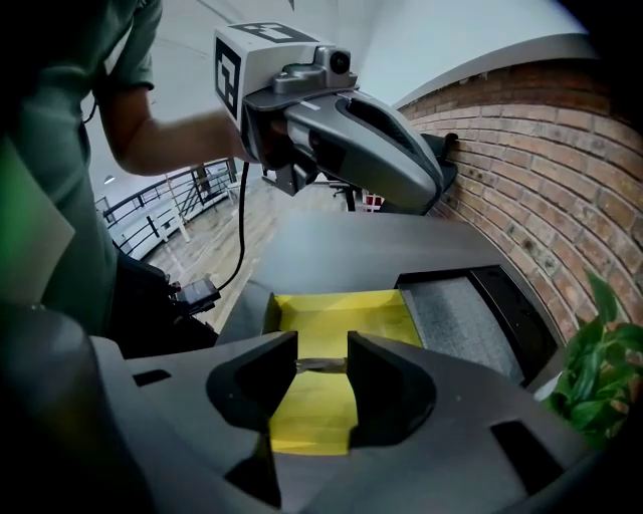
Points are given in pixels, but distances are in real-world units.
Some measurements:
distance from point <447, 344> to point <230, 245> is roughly 86 inches
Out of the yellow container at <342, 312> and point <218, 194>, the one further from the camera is point <218, 194>.
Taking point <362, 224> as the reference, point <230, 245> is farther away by 52 inches.
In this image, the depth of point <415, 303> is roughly 7 inches.
